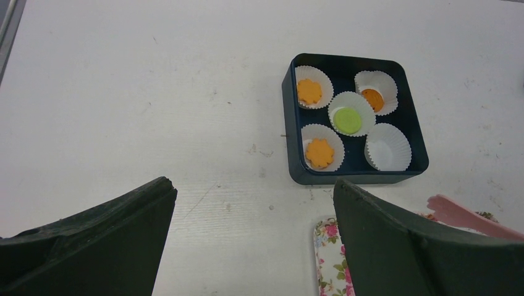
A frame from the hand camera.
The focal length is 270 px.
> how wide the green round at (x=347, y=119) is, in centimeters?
4.6 centimeters.
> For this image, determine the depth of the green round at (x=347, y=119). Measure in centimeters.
42.1 centimeters.
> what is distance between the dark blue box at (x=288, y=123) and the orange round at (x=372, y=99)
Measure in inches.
6.4 inches.
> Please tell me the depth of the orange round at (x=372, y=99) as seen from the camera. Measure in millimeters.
444 millimeters.
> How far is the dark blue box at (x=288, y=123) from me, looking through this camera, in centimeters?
39.1 centimeters.
